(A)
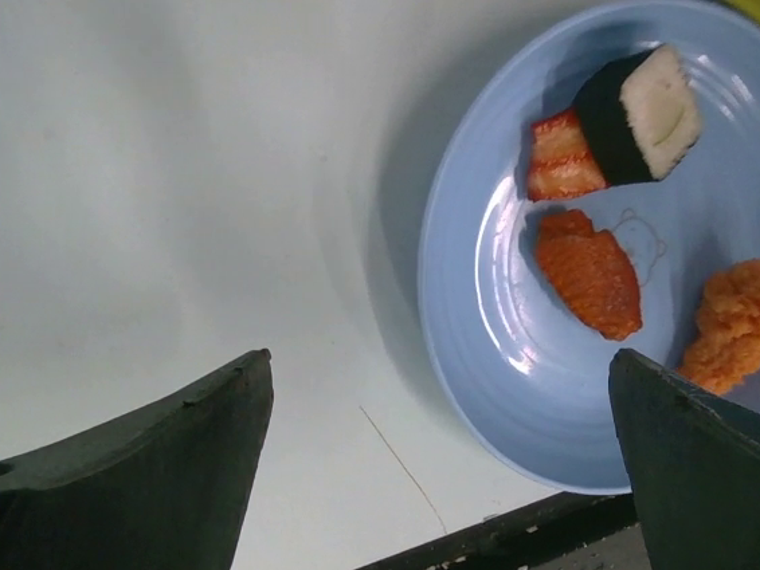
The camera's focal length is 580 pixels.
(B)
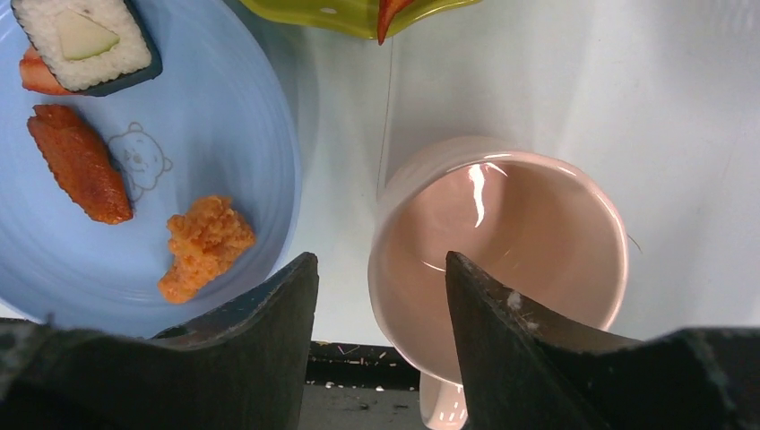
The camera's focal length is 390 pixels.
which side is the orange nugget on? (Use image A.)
Right.
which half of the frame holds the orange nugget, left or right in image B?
Left.
